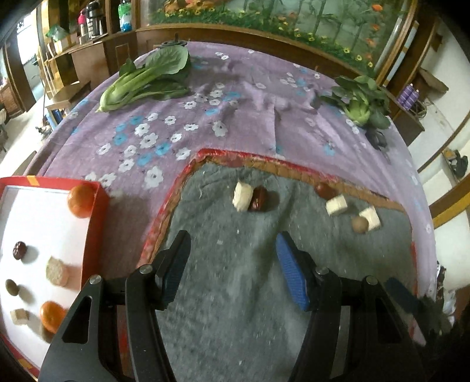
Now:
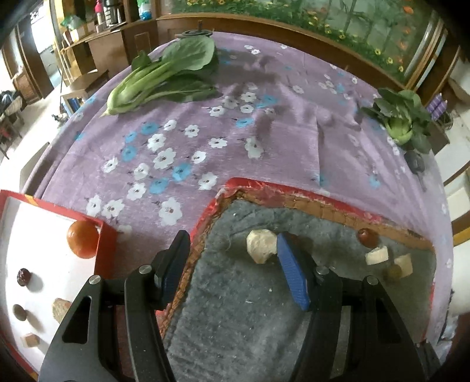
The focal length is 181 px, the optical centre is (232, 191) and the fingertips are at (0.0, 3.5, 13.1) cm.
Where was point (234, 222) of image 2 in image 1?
[204, 177]
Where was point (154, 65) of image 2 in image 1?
[138, 71]
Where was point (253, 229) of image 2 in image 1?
[220, 182]
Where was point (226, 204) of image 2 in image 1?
[197, 167]
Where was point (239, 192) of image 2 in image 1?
[207, 157]
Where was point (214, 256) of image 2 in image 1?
[189, 204]
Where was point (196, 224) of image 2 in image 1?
[174, 181]
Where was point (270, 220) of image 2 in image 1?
[233, 176]
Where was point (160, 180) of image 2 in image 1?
[145, 155]
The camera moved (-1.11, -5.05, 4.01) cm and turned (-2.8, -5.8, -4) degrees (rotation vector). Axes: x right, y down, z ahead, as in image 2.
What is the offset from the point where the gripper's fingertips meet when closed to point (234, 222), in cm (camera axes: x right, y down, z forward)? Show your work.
Match in image 1: (204, 177)
Lens distortion: small
With the camera's turn undone = (204, 177) rotated by (2.8, 5.8, 4) degrees = (224, 167)
Parallax in y = 167 - 222 = -55 px
Pixels from centre = 167 - 191 = -24 px
Depth = (focal length · move down - pixels from centre · move ahead) / parallax = (181 · (-5.05) - (-24) · 4.01) / (-55) = (-914.05 - (-96.24)) / (-55) = -817.81 / (-55) = 14.9 cm
Right of the camera = (x - centre x) · depth / focal length = (234 - 232) · 14.9 / 181 = 0.2 cm
Down from the camera = (y - centre y) · depth / focal length = (222 - 191) · 14.9 / 181 = 2.6 cm
From the fingertips = (right, down, depth) - fingertips = (0.2, 2.6, 14.9) - (0.0, 3.5, 13.1) = (0.2, -0.9, 1.8) cm
Between the fingers? no
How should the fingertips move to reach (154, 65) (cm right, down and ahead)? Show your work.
Match in image 1: (138, 71)
Lens distortion: too large to triangulate
Estimated depth ≈ 20.6 cm
Right of the camera ≈ -11.9 cm
Down from the camera ≈ -19.1 cm
From the fingertips = (right, down, depth) - fingertips = (-11.9, -19.1, 20.6) - (0.0, 3.5, 13.1) = (-11.9, -22.6, 7.5) cm
Between the fingers? no
